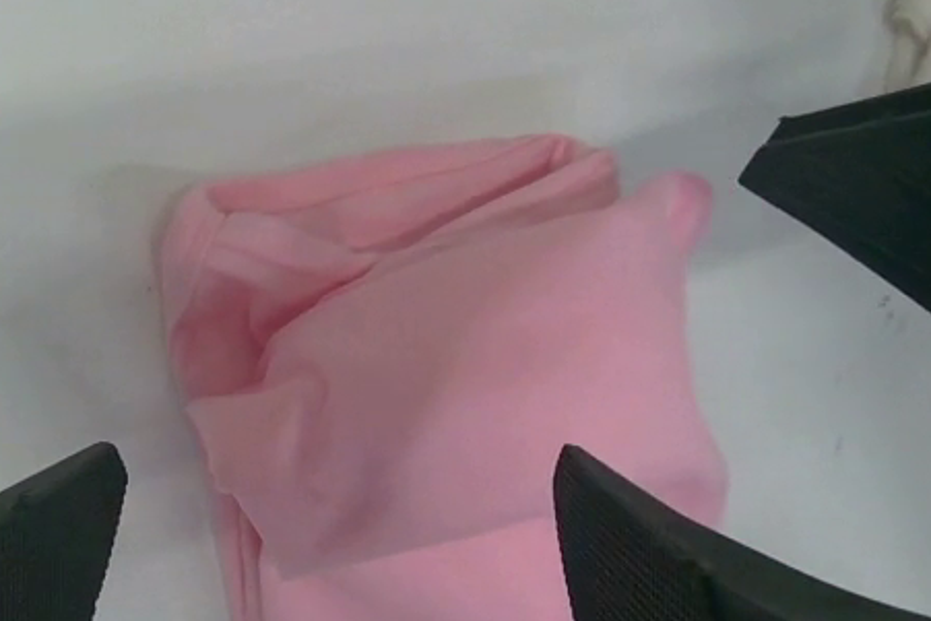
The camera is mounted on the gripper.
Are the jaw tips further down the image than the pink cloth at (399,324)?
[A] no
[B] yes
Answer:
B
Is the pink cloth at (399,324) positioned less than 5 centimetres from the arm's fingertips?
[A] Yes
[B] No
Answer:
B
